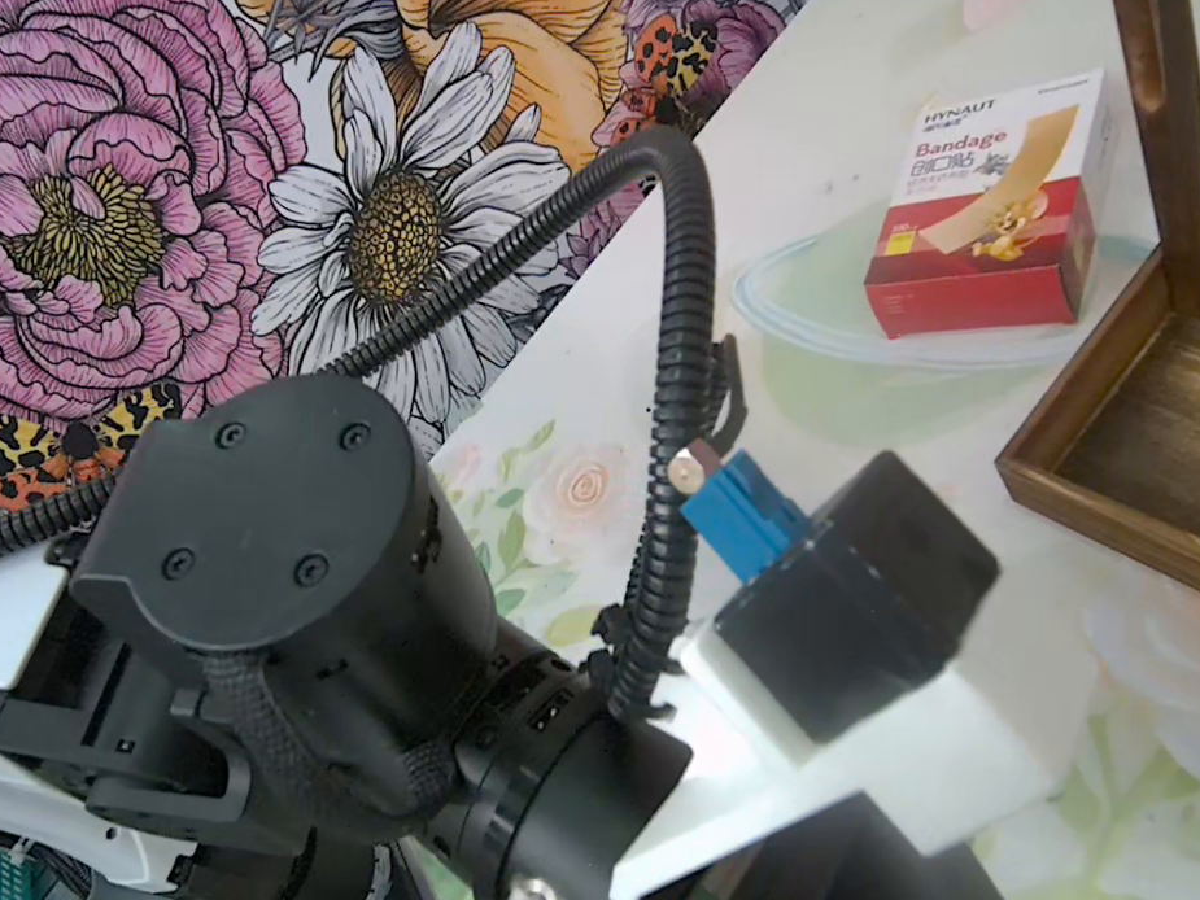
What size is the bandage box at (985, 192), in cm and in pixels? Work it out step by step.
Actual span ≈ 13.6 cm
Opposite edges: (985, 96), (985, 327)
Apparent span = 327 − 96 = 231 px
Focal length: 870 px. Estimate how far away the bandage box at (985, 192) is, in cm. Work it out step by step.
Depth = focal length × actual span ÷ apparent span = 870 × 13.6 ÷ 231 = 51.2 cm
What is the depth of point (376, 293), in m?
0.748
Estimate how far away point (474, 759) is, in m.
0.207
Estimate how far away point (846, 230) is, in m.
0.599
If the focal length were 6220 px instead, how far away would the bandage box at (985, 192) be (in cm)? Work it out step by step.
Depth = focal length × actual span ÷ apparent span = 6220 × 13.6 ÷ 231 = 366.2 cm
